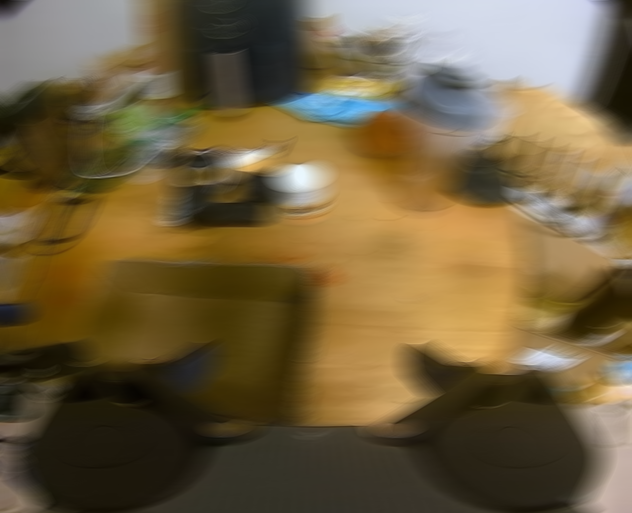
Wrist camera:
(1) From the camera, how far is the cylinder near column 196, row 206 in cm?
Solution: 33.8 cm
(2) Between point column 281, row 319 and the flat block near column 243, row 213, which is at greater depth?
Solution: the flat block near column 243, row 213
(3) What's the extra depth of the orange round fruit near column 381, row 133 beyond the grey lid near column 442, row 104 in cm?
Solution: 17.4 cm
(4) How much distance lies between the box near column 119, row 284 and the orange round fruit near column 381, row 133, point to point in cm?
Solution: 41.4 cm
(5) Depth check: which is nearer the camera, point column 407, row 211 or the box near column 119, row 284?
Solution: the box near column 119, row 284
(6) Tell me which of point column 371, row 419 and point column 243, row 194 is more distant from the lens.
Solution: point column 243, row 194
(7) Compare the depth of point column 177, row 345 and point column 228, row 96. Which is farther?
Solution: point column 228, row 96
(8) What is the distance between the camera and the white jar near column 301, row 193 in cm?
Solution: 33.1 cm
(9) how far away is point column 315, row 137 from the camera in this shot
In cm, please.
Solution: 48.3 cm
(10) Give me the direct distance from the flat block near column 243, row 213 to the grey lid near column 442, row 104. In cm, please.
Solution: 27.2 cm
